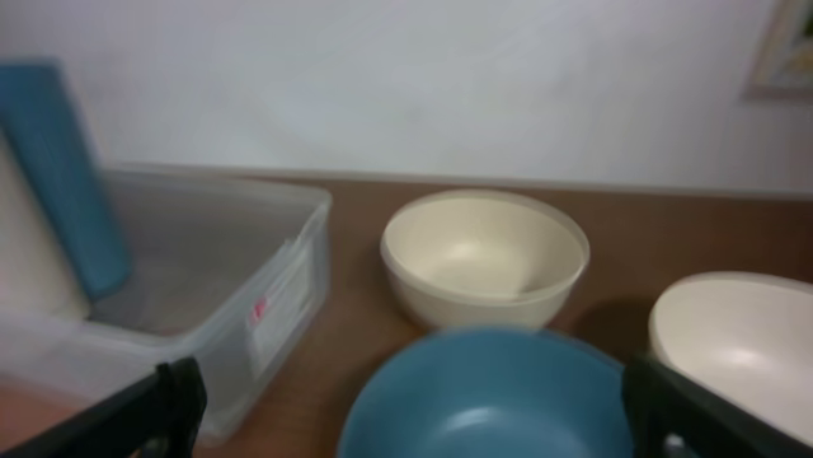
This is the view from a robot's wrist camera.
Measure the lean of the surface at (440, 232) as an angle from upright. ~13°
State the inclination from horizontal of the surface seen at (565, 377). ~69°
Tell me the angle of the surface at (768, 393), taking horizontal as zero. ~7°
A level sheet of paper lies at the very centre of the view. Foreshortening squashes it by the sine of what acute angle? ~31°
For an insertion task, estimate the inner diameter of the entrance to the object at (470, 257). ~15.9 cm
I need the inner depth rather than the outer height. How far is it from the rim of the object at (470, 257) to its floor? ~6.5 cm
